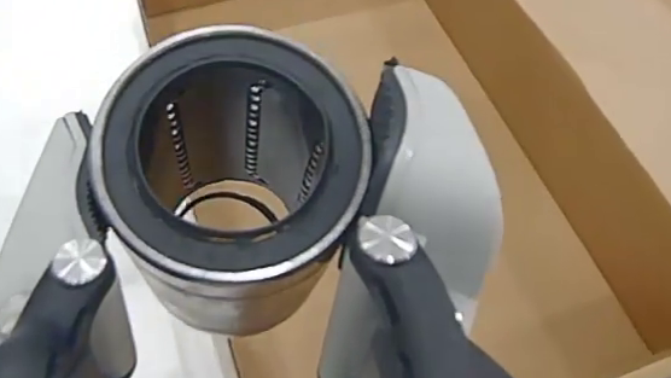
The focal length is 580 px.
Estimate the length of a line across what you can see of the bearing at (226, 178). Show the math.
Actual size ≈ 5.0 cm
Edge pixels: (131, 252), (345, 87)
Size in pixels = √((345 − 131)² + (252 − 87)²) = 270 px
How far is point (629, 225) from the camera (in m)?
0.277
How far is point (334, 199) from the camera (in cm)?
10.3
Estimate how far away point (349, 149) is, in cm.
10.7
